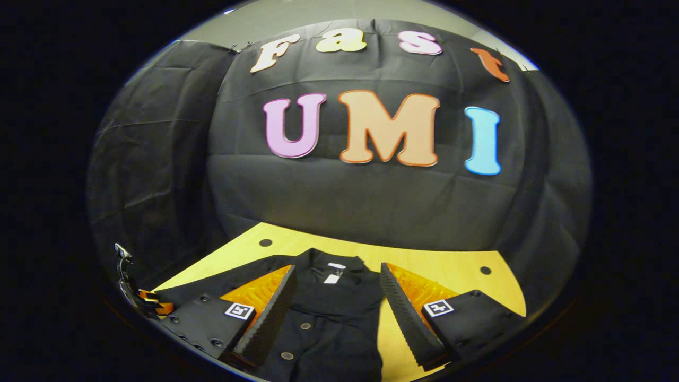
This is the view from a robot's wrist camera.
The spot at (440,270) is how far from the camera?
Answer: 0.464 m.
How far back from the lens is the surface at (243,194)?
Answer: 0.780 m.
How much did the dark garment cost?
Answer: The photo can't show that.
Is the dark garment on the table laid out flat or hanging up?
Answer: It is laid out flat on the table.
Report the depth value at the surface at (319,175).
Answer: 0.647 m.
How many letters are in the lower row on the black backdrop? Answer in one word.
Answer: Three
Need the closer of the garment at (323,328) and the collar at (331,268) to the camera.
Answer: The garment.
